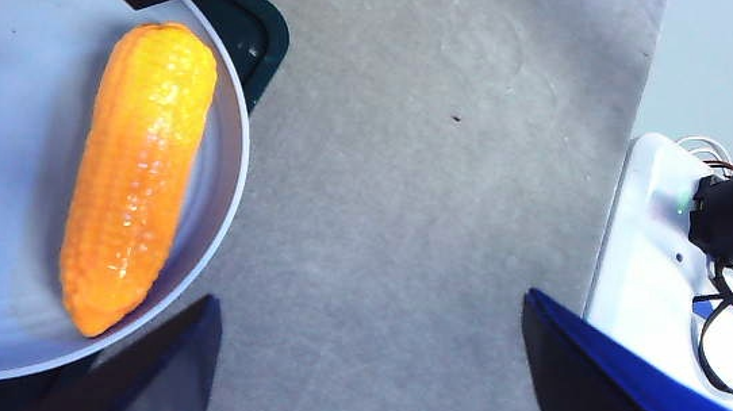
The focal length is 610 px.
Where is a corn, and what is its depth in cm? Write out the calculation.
Location: (157, 83)
Endpoints: (92, 336), (173, 23)
Apparent span = √((173 − 92)² + (336 − 23)²) = 323 px
True span ≈ 13.7 cm
Depth = focal length × true span / apparent span = 610 × 13.7 / 323 = 25.9 cm
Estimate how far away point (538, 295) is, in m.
0.119
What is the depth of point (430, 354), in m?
0.336
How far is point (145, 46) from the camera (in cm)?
26.3
